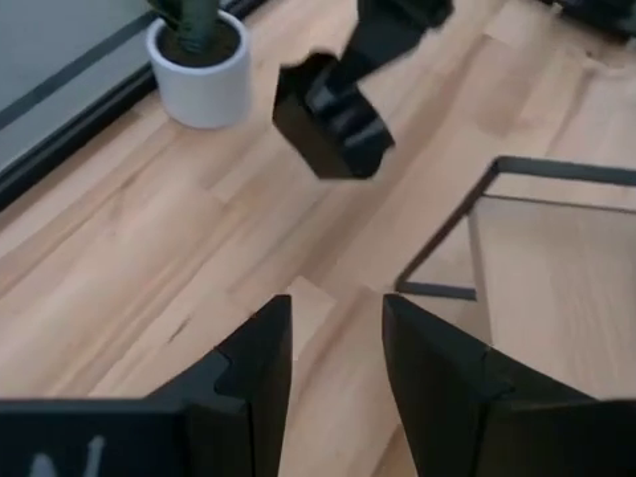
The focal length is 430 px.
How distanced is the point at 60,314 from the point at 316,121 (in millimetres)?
260

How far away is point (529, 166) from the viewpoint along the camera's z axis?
8.98 inches

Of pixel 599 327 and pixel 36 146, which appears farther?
pixel 36 146

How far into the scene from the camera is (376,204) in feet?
1.39

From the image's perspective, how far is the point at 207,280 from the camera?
37.0cm

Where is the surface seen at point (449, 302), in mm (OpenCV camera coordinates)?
(117, 57, 385)

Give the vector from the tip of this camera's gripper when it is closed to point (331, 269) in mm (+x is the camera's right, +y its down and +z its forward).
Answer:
(6, 8, 277)

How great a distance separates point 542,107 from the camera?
0.51m

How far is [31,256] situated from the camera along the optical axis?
36.2 centimetres

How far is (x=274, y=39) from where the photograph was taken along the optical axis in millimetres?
522

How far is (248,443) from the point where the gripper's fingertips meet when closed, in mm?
55

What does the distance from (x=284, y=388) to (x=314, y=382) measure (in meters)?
0.27

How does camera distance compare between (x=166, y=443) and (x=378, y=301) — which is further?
(x=378, y=301)

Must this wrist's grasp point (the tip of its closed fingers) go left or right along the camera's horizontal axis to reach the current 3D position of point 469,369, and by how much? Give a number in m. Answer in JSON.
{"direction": "right", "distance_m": 0.017}

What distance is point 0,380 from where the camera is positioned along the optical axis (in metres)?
0.31

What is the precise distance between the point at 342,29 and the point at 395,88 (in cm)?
11.4

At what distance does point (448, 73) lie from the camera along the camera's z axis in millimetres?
525

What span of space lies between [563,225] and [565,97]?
352mm

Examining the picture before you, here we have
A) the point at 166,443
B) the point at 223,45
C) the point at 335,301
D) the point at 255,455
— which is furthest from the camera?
the point at 223,45

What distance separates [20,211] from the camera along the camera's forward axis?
380 millimetres

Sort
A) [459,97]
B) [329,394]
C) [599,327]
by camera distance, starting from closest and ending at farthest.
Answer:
[599,327] → [329,394] → [459,97]

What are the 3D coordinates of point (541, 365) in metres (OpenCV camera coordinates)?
(0.110, 0.063, 0.214)

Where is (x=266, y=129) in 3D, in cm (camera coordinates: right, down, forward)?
(-5.4, -11.6, 45.5)

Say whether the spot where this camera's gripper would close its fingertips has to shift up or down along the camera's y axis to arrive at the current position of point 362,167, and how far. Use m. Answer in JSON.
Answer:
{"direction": "up", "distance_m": 0.066}

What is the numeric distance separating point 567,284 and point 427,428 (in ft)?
0.65

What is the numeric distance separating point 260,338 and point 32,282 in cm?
35.8

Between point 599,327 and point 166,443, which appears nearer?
point 166,443
